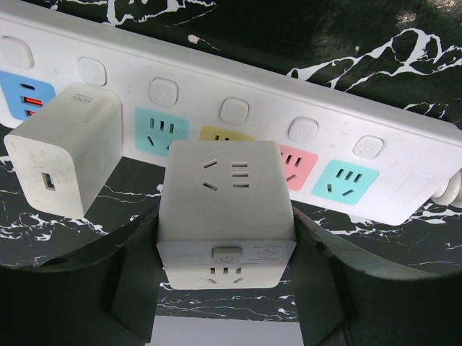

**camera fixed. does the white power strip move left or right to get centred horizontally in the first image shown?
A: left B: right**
A: left

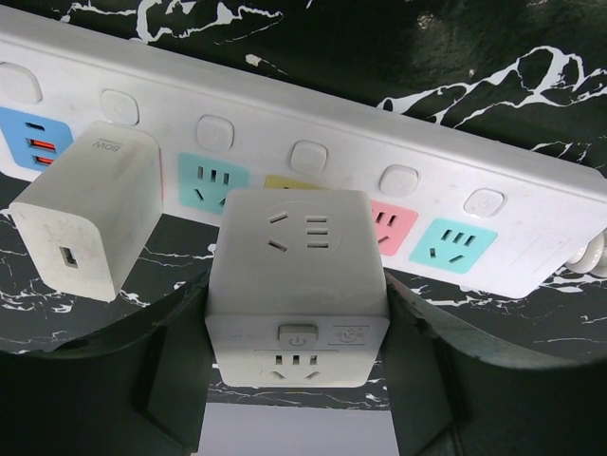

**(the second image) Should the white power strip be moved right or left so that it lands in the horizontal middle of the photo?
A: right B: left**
B: left

